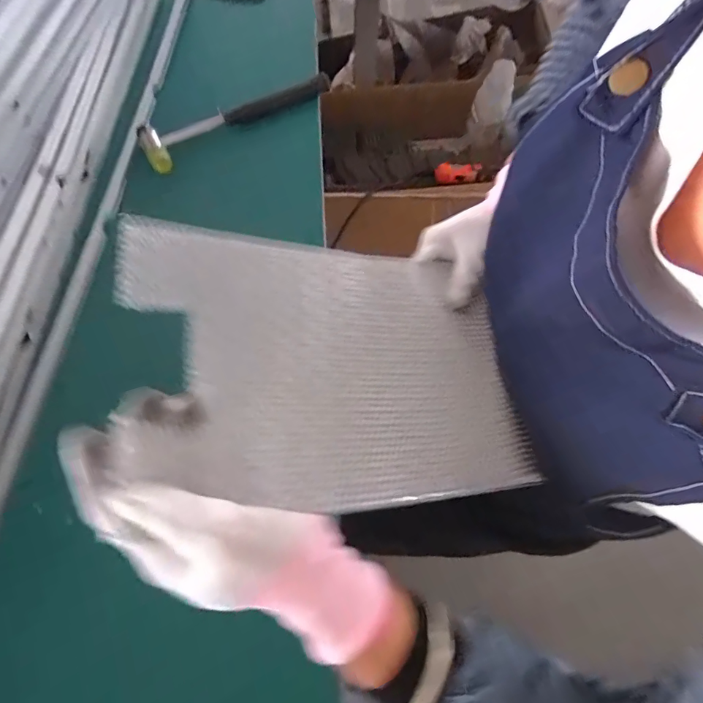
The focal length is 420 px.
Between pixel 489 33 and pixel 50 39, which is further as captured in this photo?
pixel 489 33

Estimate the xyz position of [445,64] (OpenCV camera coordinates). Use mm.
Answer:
(248, -756, 1115)

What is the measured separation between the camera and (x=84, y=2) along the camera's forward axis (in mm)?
519

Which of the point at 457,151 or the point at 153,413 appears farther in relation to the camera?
the point at 457,151

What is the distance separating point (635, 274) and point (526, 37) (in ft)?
3.951

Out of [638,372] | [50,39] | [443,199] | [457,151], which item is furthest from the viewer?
[457,151]

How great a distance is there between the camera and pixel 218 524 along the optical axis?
19.2 centimetres

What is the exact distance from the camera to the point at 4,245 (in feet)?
1.315

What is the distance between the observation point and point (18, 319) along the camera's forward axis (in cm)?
40.6

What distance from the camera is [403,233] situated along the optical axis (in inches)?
33.41

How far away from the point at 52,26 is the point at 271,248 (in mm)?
435

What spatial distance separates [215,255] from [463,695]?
301 mm

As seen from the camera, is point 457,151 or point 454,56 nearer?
point 457,151

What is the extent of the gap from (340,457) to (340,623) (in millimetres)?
93

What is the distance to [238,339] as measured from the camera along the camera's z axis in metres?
0.291

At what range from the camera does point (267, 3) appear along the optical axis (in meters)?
0.652

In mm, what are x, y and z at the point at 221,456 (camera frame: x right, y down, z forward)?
(-75, 60, 242)

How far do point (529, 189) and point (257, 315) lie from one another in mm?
198

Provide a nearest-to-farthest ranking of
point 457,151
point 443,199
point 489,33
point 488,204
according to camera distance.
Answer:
point 488,204 < point 443,199 < point 457,151 < point 489,33

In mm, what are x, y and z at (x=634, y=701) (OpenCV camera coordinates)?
(153, 189, 229)

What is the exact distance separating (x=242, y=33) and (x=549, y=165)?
65.5cm

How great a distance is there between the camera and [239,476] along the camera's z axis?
0.241 metres

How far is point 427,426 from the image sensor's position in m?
0.328
